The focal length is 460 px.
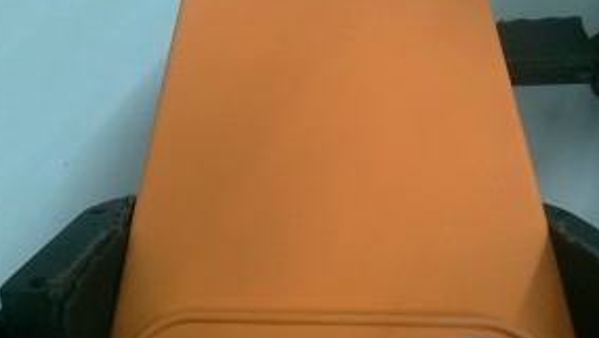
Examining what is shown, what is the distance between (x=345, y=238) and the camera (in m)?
0.074

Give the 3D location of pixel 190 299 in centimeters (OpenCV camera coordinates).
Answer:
(-1.7, 2.0, 6.9)

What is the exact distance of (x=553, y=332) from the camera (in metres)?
0.068

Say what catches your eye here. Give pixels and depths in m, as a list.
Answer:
- case [339, 152]: 0.082 m

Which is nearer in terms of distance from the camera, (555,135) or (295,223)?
(295,223)

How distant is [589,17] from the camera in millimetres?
224

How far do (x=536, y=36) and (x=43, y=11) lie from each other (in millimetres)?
192

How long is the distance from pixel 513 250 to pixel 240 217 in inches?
1.76

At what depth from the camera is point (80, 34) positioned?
7.48 inches

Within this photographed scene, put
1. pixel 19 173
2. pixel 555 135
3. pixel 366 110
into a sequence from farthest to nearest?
pixel 555 135 → pixel 19 173 → pixel 366 110

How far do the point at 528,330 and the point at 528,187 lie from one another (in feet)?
0.081

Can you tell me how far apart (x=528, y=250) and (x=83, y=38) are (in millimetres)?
185

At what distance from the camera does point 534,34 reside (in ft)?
0.494

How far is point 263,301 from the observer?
6.9cm

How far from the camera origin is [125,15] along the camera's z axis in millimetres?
197

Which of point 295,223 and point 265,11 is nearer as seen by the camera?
point 295,223

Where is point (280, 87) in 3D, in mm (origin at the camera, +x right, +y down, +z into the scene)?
(-4, -16, 89)

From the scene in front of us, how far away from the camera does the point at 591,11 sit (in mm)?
226
